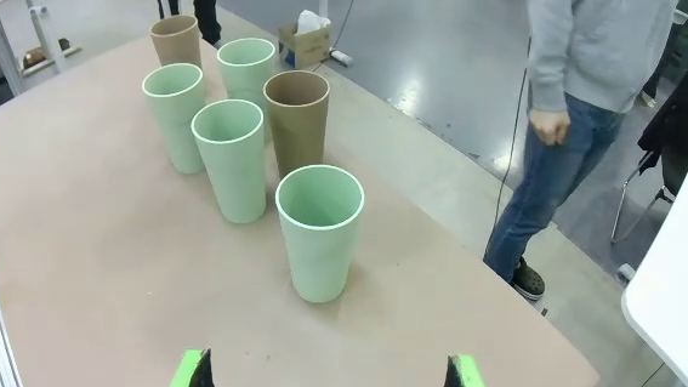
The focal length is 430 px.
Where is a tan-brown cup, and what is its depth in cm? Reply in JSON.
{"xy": [297, 146], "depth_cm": 58.6}
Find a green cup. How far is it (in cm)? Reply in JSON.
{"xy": [319, 198], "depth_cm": 48.4}
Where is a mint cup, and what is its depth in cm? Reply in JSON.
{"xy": [180, 103], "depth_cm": 57.2}
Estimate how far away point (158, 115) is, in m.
0.595
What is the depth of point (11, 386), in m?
0.601
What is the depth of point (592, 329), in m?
1.433
